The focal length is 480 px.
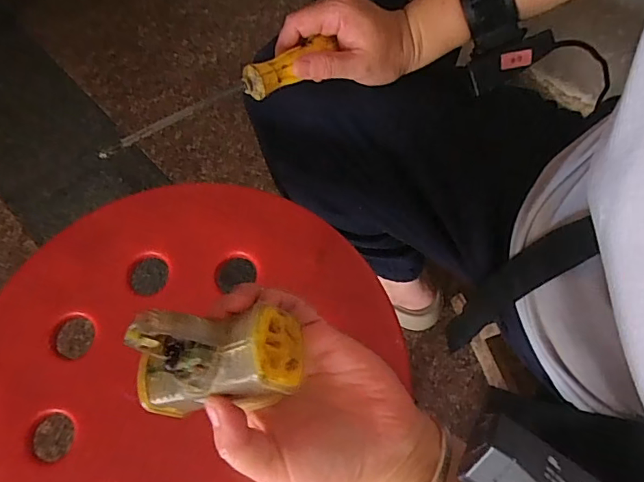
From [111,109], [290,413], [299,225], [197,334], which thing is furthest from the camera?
[111,109]

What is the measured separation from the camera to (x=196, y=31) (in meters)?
1.03

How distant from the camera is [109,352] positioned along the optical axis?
0.34m

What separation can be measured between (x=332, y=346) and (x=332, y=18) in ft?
0.83

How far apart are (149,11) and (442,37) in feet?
2.91

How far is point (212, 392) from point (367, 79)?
274mm

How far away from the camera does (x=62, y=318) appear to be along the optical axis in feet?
1.13

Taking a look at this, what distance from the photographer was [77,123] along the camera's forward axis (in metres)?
0.94

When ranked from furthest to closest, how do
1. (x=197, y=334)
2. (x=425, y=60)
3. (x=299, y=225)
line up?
(x=425, y=60) > (x=299, y=225) > (x=197, y=334)

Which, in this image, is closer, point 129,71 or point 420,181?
point 420,181

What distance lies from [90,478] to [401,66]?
14.80 inches

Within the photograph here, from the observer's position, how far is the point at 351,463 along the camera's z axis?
23.5 cm

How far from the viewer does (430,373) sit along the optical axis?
28.97 inches

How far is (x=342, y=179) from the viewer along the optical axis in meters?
0.44

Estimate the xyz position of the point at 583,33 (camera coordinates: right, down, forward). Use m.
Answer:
(0.336, -0.267, 0.618)

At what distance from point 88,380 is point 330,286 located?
179 millimetres

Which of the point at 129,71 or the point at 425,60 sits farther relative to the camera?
the point at 129,71

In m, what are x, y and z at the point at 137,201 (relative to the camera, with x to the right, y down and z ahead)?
(-0.144, -0.031, 0.375)

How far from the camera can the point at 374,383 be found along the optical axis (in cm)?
25.4

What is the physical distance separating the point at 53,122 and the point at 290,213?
79.3 cm

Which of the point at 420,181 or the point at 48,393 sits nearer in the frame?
the point at 48,393

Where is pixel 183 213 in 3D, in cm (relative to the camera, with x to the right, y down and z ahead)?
(-10.5, -2.1, 36.7)

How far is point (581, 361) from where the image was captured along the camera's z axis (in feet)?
1.07
